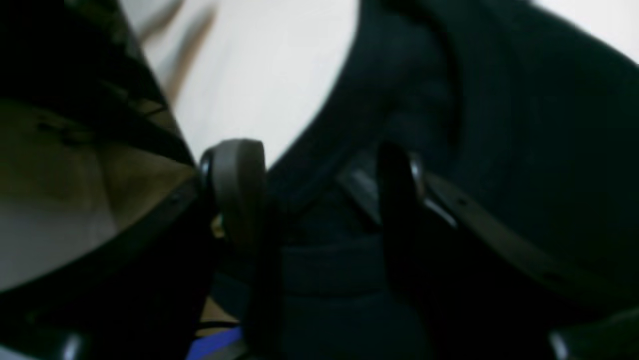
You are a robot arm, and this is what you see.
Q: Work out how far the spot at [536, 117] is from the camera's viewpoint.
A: 5.5 inches
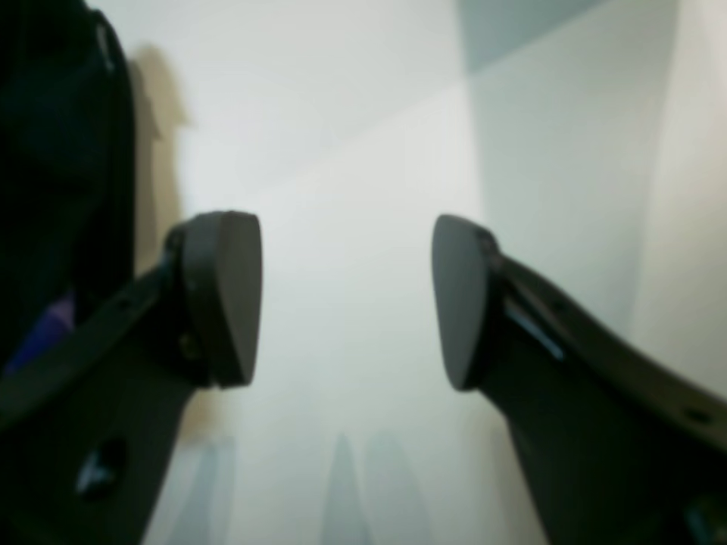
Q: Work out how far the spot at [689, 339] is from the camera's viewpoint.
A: 8.5 inches
